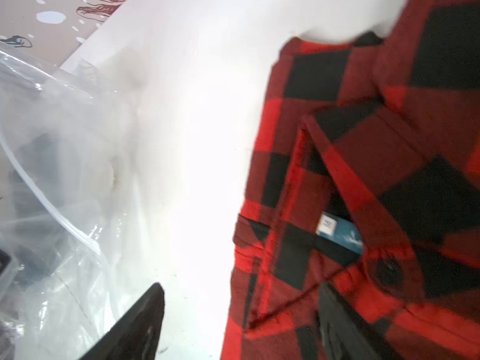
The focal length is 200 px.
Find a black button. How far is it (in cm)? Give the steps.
Position in the image: (390, 273)
Opposite edges: (390, 259), (390, 286)
Span in pixels = 286 - 259 = 27 px
Real span ≈ 1.4 cm
Distance from the camera = focal length × real span / span in pixels = 200 × 1.4 / 27 = 10.4 cm
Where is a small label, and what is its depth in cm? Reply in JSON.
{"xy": [327, 224], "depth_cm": 13.8}
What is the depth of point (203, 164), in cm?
23.1
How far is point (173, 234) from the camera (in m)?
0.242
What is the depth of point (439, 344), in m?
0.104
